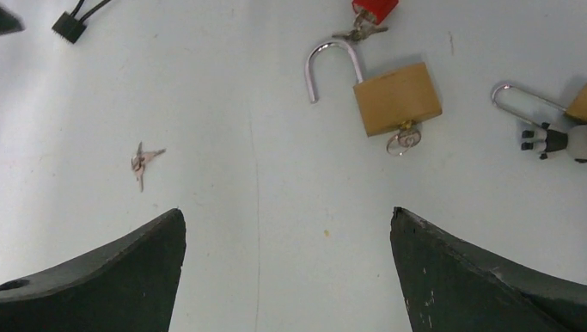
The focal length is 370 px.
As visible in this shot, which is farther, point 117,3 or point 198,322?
point 117,3

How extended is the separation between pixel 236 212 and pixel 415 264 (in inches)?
10.28

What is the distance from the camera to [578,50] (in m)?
0.308

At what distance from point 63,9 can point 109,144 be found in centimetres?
24.0

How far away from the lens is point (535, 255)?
11.02 inches

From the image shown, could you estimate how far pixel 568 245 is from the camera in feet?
0.904

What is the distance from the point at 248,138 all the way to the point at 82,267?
29.9 cm

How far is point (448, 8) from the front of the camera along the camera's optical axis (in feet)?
1.151

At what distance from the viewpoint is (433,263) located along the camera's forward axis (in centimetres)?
10.6

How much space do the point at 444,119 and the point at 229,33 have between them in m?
0.250

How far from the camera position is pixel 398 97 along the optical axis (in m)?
0.326

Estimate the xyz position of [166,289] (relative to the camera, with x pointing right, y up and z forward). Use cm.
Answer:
(-4.3, -4.1, 12.2)

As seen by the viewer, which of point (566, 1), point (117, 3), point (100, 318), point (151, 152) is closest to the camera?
point (100, 318)

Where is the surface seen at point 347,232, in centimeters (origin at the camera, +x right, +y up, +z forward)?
(4.8, -5.9, 32.6)

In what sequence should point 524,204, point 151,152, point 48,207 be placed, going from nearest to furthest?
point 524,204 < point 151,152 < point 48,207

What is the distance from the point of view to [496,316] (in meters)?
0.074

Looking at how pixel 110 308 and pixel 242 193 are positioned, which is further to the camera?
pixel 242 193

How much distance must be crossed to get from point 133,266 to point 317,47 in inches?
12.81

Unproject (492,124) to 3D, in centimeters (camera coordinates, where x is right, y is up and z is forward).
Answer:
(16.8, 3.5, 31.3)

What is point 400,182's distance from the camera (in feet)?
1.062

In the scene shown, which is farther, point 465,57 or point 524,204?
point 465,57

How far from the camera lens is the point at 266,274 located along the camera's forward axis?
33.8cm

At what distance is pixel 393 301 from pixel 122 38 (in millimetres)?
441
